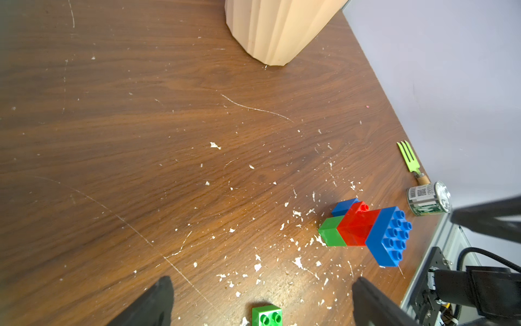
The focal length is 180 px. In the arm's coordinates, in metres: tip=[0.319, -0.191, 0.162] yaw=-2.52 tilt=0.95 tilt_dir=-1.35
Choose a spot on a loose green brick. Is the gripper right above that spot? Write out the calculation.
Loose green brick: pixel (266, 315)
Where the gripper would land: (202, 264)
Gap right in the picture ≈ 0.075 m
Gap up in the picture ≈ -0.051 m
Picture right, in the arm's axes = (cos(yaw), sin(yaw)) = (cos(-2.52), sin(-2.52)) = (-0.813, -0.582)
Picture up, in the arm's axes = (-sin(yaw), cos(yaw)) = (0.582, -0.813)
Move = gap right · picture right + gap up · picture up = 0.075 · (-0.813, -0.582) + (-0.051) · (0.582, -0.813) = (-0.091, -0.002) m
Goal = tip + move = (0.319, -0.191) + (-0.091, -0.002) = (0.228, -0.193) m
Distance to move = √((-0.091)² + (-0.002)²) = 0.091 m
Lined up (within 0.02 m)? 0.091 ≥ 0.02, so no
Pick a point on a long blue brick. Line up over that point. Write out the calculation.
Long blue brick: pixel (390, 235)
Where the gripper would land: (202, 264)
Gap right in the picture ≈ 0.179 m
Gap up in the picture ≈ 0.027 m
Picture right, in the arm's axes = (cos(yaw), sin(yaw)) = (cos(-2.52), sin(-2.52)) = (-0.813, -0.582)
Picture up, in the arm's axes = (-sin(yaw), cos(yaw)) = (0.582, -0.813)
Move = gap right · picture right + gap up · picture up = 0.179 · (-0.813, -0.582) + 0.027 · (0.582, -0.813) = (-0.130, -0.126) m
Goal = tip + move = (0.319, -0.191) + (-0.130, -0.126) = (0.189, -0.317) m
Distance to move = √((-0.130)² + (-0.126)²) = 0.181 m
Already lined up (within 0.02 m)? 0.181 ≥ 0.02, so no
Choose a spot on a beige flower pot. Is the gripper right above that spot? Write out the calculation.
Beige flower pot: pixel (276, 30)
Where the gripper would land: (202, 264)
Gap right in the picture ≈ 0.062 m
Gap up in the picture ≈ 0.313 m
Picture right, in the arm's axes = (cos(yaw), sin(yaw)) = (cos(-2.52), sin(-2.52)) = (-0.813, -0.582)
Picture up, in the arm's axes = (-sin(yaw), cos(yaw)) = (0.582, -0.813)
Move = gap right · picture right + gap up · picture up = 0.062 · (-0.813, -0.582) + 0.313 · (0.582, -0.813) = (0.132, -0.291) m
Goal = tip + move = (0.319, -0.191) + (0.132, -0.291) = (0.451, -0.482) m
Distance to move = √(0.132² + (-0.291)²) = 0.320 m
Lined up (within 0.02 m)? 0.320 ≥ 0.02, so no
